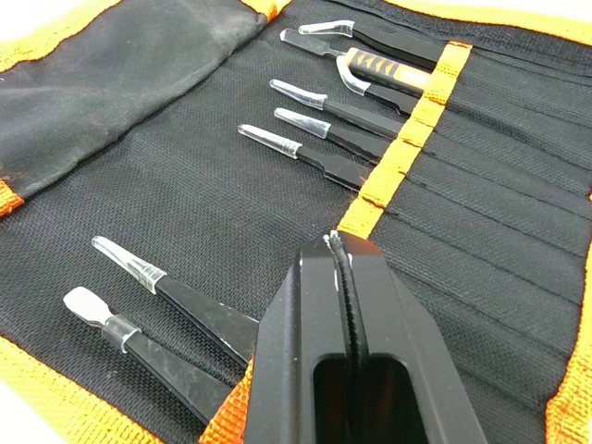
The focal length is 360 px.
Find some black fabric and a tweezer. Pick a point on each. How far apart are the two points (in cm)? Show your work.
Black fabric: at (144, 51), depth ≈ 14.6 cm
Tweezer: at (410, 48), depth ≈ 15.7 cm
Difference in the image plane ≈ 11.3 cm
Depth difference = 15.7 − 14.6 = 1.1 cm
Straight-line distance = √(difference in the image plane² + depth difference²) = √(11.3² + 1.1²) = 11.4 cm
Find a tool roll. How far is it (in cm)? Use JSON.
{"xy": [474, 203], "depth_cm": 11.7}
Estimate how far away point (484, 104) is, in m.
0.142
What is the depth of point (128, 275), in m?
0.101
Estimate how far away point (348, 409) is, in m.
0.062
